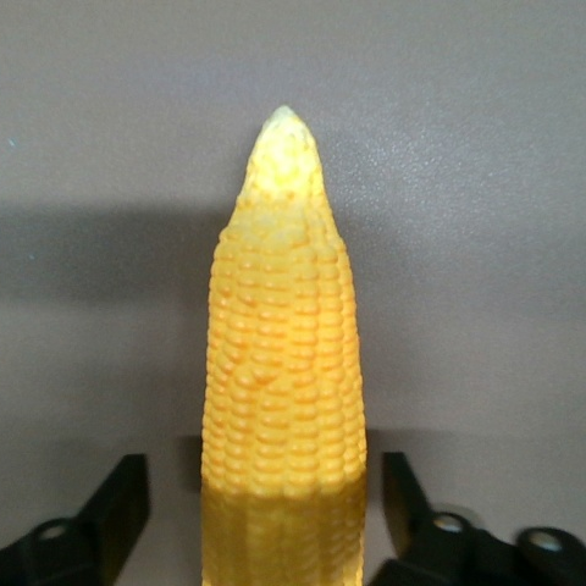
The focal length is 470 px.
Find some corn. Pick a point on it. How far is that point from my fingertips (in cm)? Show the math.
Where the fingertips would meet: pixel (266, 466), depth ≈ 16.4 cm
Corn: pixel (285, 451), depth ≈ 11.9 cm
Forward = object depth − fingertip depth = 11.9 − 16.4 = -4.5 cm
Right of the fingertips ≈ 0.8 cm
Down from the fingertips ≈ -2.0 cm
Total distance = √(forward² + right² + down²) = √((-4.5)² + 0.8² + (-2.0)²) = 5.0 cm
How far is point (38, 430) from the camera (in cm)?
16.0
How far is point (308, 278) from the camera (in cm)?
11.9
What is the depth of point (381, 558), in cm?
16.6
